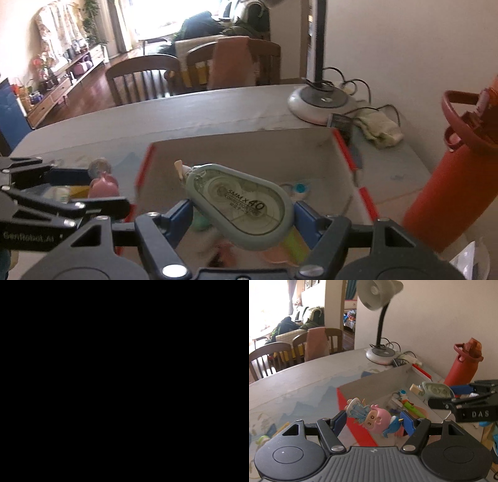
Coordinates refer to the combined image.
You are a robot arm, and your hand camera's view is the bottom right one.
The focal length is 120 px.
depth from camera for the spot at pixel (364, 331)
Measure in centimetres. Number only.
102.7
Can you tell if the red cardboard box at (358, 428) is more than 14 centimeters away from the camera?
Yes.
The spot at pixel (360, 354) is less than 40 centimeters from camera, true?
No.
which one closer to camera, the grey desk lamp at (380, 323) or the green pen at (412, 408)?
green pen
